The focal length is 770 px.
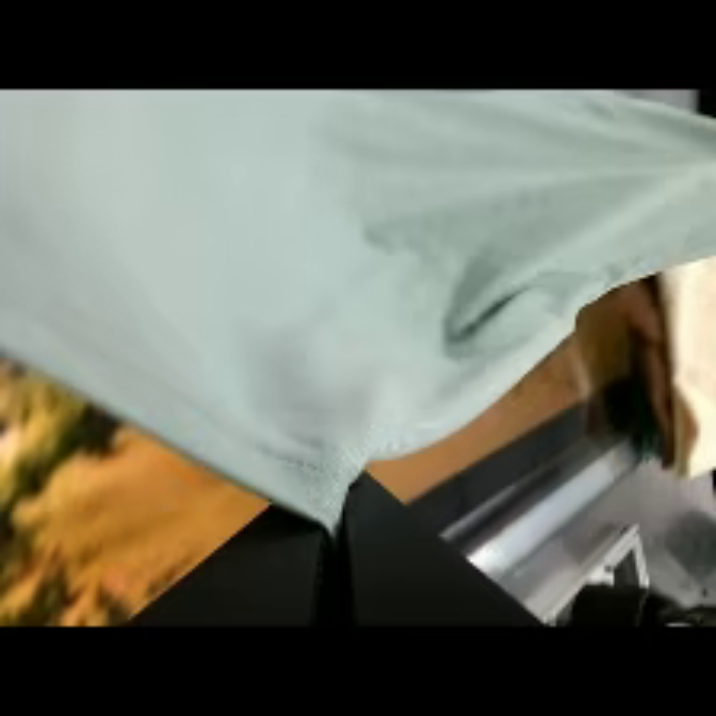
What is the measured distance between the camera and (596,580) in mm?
847

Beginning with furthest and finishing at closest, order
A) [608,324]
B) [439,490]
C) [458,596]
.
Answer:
[608,324] → [439,490] → [458,596]

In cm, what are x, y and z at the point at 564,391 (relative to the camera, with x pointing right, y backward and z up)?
(28.1, -94.3, -2.7)

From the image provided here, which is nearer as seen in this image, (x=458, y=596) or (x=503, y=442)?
(x=458, y=596)

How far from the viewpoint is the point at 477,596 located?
0.112 m

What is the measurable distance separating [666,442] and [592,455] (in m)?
0.123

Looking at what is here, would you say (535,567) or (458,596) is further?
(535,567)

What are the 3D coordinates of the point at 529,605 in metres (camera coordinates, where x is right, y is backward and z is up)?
(0.197, -0.781, -0.241)

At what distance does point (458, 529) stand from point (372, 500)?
644 millimetres

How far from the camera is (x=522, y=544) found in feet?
2.593

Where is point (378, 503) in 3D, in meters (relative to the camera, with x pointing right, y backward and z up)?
(0.008, -0.141, -0.025)

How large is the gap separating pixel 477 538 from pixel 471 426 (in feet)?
0.376

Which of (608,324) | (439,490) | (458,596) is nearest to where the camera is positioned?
(458,596)

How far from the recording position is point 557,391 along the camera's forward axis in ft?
3.056

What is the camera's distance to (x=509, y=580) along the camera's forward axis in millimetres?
769

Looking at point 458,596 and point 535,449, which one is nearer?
point 458,596

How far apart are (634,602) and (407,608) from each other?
2.439 ft

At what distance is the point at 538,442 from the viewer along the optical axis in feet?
2.912

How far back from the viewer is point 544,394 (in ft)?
2.989

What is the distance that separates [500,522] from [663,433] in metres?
0.333

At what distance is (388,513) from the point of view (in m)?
0.137

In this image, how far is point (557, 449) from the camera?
0.915m
